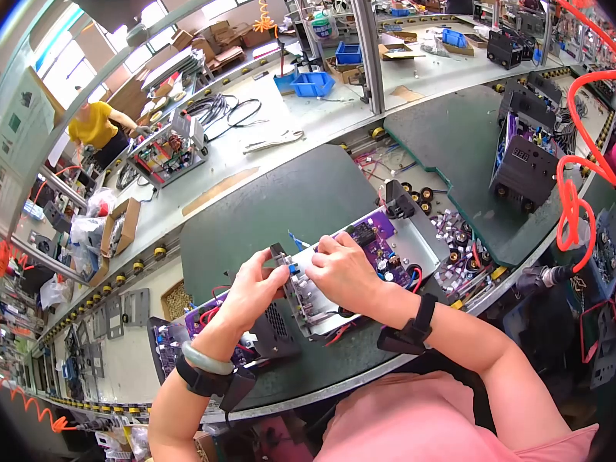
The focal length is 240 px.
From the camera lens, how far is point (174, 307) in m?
0.66

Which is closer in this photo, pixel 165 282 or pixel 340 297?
pixel 340 297

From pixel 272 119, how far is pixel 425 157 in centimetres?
58.7

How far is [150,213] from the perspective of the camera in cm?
82.9

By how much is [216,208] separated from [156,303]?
17.37 inches

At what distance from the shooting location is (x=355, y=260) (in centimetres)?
30.3

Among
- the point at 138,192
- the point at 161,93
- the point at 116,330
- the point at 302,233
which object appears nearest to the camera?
the point at 302,233

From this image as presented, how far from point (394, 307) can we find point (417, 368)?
0.26 meters

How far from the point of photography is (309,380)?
0.42m

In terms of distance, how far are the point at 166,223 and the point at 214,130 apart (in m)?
0.46

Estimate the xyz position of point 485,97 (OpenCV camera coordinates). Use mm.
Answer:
(687, -513, 609)

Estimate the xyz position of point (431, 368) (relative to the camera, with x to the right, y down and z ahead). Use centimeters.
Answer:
(26.5, 30.1, 39.6)

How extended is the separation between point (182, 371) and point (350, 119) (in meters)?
0.79

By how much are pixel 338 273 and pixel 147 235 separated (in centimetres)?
82.1

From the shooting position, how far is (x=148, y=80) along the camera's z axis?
5.400 ft

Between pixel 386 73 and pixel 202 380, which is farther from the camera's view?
pixel 386 73

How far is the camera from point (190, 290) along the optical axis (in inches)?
23.63

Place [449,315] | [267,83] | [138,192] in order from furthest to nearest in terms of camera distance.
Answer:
[267,83] > [138,192] > [449,315]

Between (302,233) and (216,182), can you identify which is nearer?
(302,233)

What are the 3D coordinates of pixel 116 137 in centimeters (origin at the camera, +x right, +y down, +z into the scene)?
(-168.6, -80.2, 143.7)

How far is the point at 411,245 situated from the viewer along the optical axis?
1.195ft

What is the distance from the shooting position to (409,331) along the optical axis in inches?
10.18

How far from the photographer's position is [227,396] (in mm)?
240
